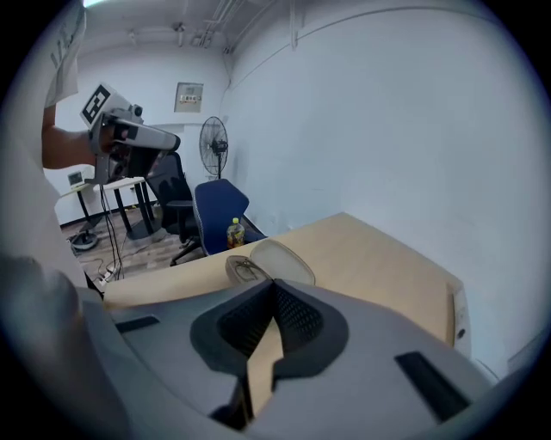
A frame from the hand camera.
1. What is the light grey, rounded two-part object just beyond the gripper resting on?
The wooden tabletop
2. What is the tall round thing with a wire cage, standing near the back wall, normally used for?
It is used to blow air around and cool a room.
3. Compute the depth of the case located at (279,260) in camera coordinates. [cm]
27.1 centimetres
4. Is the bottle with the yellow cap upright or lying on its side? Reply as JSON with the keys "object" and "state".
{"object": "bottle", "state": "upright"}
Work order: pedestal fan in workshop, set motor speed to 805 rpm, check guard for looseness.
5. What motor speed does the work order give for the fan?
805 rpm
6. In terms of distance from the camera, does the point at (367,231) exceed the floor fan located at (213,146)?
no
